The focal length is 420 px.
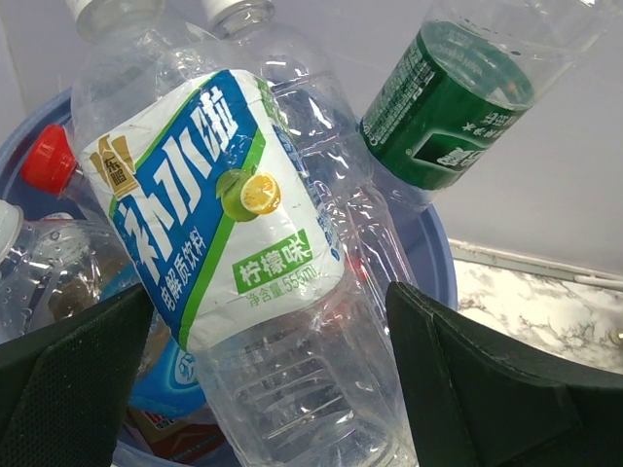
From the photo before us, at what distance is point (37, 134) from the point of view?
208 millimetres

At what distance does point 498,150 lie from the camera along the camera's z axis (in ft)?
1.68

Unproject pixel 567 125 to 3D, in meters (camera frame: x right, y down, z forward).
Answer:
(0.282, -0.120, 0.481)

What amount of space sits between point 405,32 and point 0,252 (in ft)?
1.21

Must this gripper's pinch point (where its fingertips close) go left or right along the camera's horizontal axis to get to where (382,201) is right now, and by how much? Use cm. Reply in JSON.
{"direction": "right", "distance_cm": 4.8}

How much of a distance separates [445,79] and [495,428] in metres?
0.15

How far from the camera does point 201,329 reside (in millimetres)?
114

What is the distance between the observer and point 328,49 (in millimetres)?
398

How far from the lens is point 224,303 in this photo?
0.364 feet

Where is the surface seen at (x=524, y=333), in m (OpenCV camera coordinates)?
(0.312, 0.147, 0.632)

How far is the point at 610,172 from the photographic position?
21.66 inches

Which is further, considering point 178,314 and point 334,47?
point 334,47

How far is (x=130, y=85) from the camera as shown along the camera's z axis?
12.4cm

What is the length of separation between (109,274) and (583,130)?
0.52m

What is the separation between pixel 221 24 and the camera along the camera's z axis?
0.597ft

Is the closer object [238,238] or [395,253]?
[238,238]

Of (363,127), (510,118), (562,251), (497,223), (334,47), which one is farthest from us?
(562,251)

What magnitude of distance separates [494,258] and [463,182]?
19.1 cm

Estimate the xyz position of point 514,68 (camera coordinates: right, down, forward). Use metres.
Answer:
(0.081, -0.066, 0.173)

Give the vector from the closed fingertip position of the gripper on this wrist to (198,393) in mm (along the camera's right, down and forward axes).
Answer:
(-33, 48, 27)

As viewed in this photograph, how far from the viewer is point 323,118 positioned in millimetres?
189

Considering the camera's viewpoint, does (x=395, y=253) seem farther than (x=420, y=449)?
Yes

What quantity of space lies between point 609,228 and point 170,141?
730 mm

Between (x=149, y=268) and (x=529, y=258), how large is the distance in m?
0.72

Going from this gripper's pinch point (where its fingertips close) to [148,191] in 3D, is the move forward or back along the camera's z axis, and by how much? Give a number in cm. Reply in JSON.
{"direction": "back", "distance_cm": 3.5}

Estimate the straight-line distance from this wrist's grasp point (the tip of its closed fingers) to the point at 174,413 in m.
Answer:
0.08

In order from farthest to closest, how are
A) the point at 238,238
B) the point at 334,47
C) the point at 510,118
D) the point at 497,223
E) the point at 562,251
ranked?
1. the point at 562,251
2. the point at 497,223
3. the point at 334,47
4. the point at 510,118
5. the point at 238,238
